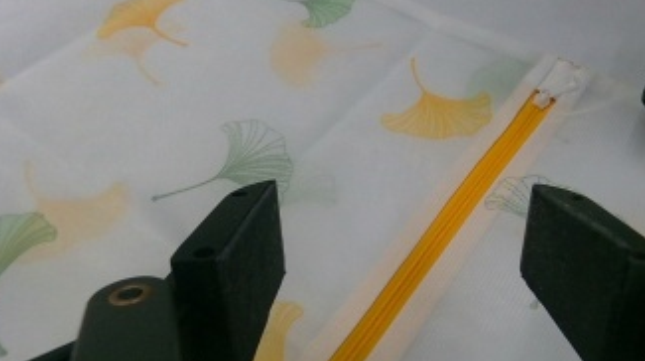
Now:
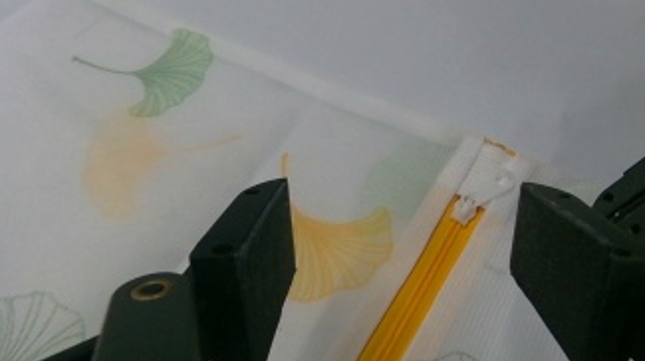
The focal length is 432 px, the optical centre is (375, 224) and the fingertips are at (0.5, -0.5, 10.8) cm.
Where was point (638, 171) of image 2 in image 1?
out of view
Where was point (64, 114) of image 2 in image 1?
[255, 22]
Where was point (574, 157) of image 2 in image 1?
[625, 73]
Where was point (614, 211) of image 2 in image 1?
out of view
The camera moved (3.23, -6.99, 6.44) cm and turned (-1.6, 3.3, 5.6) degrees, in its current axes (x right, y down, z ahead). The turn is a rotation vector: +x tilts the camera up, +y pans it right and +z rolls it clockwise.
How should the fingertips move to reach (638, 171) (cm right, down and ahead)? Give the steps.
Match in image 1: out of view, so can't triangulate
Estimated depth ≈ 12.4 cm
Right of the camera = (x - centre x) · depth / focal length = (638 - 375) · 12.4 / 432 = 7.5 cm
Down from the camera = (y - centre y) · depth / focal length = (171 - 224) · 12.4 / 432 = -1.5 cm
From the fingertips = (right, down, depth) - fingertips = (7.5, -1.5, 12.4) - (0.5, -0.5, 10.8) = (7.0, -1.0, 1.6) cm
Between the fingers? no
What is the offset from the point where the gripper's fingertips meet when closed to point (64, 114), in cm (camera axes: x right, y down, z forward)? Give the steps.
Match in image 1: (255, 22)
Lens distortion: small
Without the rotation = (255, 22) rotated by (1.6, -3.3, -5.6) degrees = (205, 17)
Shift in x = 205 - 64 = 141 px
Pixels from centre = 205 - 375 = -170 px
Depth = (focal length · move right - pixels from centre · move ahead) / shift = (432 · 3.23 - (-170) · 6.44) / 141 = (1395.36 - (-1094.8)) / 141 = 2490.16 / 141 = 17.7 cm
Right of the camera ≈ -12.9 cm
Down from the camera ≈ -4.6 cm
From the fingertips = (right, down, depth) - fingertips = (-12.9, -4.6, 17.7) - (0.5, -0.5, 10.8) = (-13.4, -4.1, 6.9) cm
Between the fingers? no
